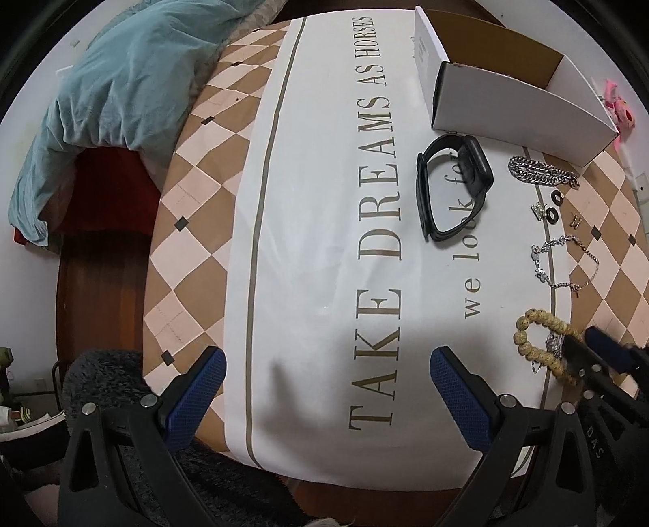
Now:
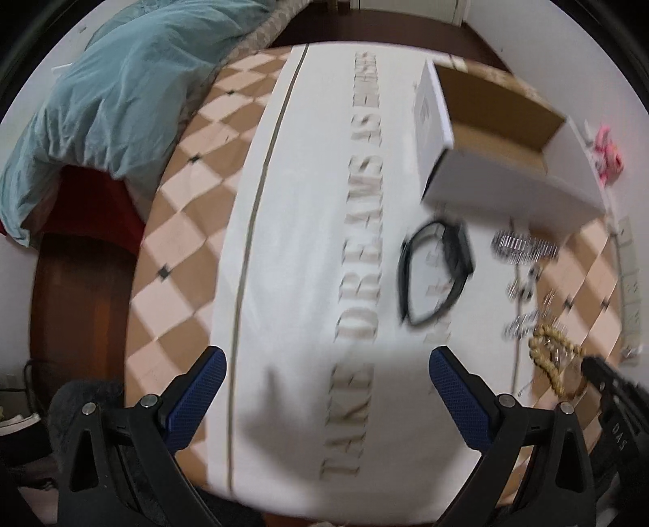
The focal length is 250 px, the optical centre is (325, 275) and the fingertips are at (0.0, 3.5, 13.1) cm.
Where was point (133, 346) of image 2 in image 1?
[151, 302]
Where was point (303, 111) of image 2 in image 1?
[308, 68]
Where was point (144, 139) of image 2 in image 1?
[156, 110]
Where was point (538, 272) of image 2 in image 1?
[559, 197]
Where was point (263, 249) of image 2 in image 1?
[279, 185]
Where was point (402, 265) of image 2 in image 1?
[420, 177]
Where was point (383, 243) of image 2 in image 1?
[397, 168]
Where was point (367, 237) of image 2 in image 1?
[381, 164]
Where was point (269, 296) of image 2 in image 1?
[287, 226]
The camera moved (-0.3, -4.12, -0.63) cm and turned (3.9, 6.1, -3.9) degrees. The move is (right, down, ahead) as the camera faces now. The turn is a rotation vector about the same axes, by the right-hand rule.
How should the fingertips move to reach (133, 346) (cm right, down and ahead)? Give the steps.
Same point in image 1: (151, 302)
Lens distortion: too large to triangulate
Depth by eye ≈ 17.8 cm
Right of the camera ≈ -18.3 cm
Down from the camera ≈ 6.8 cm
From the fingertips = (right, down, depth) − fingertips = (-18.3, 6.8, 17.8) − (0.0, 3.5, 13.1) = (-18.3, 3.3, 4.7) cm
Between the fingers? no
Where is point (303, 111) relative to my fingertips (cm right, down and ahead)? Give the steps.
Same point in image 1: (308, 68)
Lens distortion: too large to triangulate
Depth by eye ≈ 22.1 cm
Right of the camera ≈ -2.4 cm
Down from the camera ≈ -17.3 cm
From the fingertips = (right, down, depth) − fingertips = (-2.4, -17.3, 22.1) − (0.0, 3.5, 13.1) = (-2.4, -20.8, 9.0) cm
Between the fingers? no
